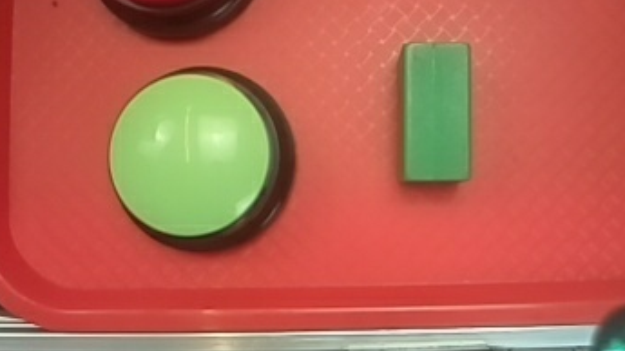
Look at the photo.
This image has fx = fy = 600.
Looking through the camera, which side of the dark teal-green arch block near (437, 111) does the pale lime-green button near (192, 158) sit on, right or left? left
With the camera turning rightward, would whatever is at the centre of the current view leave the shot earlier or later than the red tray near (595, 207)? earlier
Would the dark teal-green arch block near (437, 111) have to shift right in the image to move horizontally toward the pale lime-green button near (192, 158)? no
